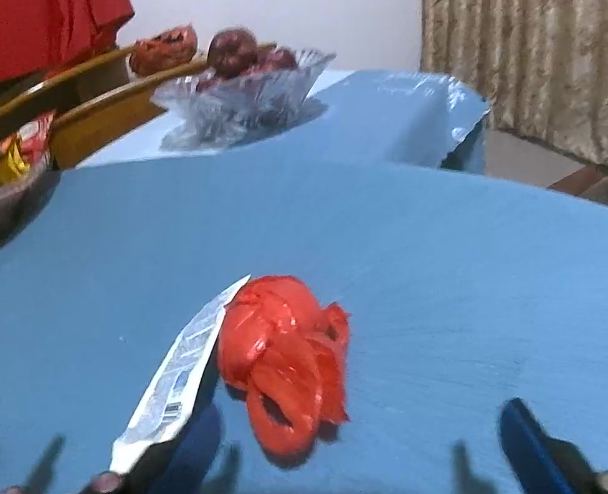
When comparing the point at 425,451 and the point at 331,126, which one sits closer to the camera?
the point at 425,451

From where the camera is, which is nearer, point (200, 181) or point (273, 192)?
point (273, 192)

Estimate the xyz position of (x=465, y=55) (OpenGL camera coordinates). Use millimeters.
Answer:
(863, 1143, -1864)

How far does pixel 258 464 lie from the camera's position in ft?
0.465

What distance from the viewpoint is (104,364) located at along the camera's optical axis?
0.673ft

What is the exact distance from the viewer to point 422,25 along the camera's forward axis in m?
2.020

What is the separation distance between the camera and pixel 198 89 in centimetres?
51.7

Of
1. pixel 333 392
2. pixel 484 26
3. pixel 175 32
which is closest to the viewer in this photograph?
pixel 333 392

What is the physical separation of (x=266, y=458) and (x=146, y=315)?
13.4cm

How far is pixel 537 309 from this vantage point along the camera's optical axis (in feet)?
0.585

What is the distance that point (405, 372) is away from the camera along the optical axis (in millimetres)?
167

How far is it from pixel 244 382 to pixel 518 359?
130 mm

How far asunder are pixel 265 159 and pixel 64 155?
3.199 feet

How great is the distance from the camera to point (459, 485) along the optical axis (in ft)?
0.385

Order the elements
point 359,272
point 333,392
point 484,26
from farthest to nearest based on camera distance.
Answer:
point 484,26 → point 359,272 → point 333,392

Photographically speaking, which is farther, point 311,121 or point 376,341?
point 311,121

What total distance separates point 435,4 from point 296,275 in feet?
7.659

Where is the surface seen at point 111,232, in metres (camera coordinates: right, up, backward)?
(-0.189, 0.020, -0.342)

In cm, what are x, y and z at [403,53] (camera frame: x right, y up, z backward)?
(54.8, 119.8, -205.7)

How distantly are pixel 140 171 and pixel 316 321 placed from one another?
371mm

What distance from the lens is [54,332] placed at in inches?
9.44

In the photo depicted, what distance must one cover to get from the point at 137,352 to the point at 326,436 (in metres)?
0.127

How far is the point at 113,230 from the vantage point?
1.119 feet
